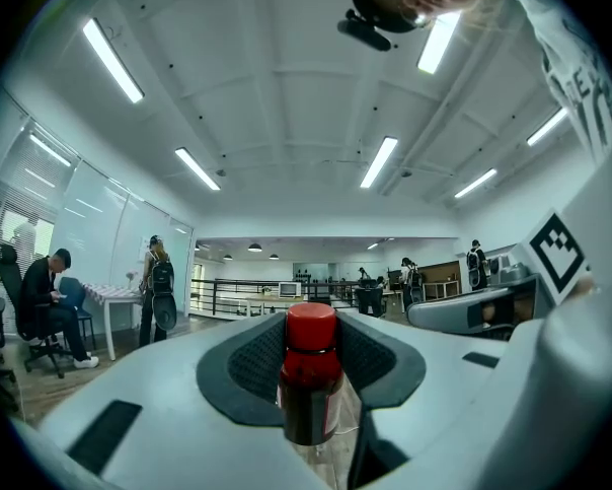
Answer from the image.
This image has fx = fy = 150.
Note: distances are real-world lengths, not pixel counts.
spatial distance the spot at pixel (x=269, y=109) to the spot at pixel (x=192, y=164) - 1.58m
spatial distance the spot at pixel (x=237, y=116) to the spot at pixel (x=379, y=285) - 4.10m
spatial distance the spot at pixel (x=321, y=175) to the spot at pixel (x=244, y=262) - 3.77m
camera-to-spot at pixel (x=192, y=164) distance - 1.97m
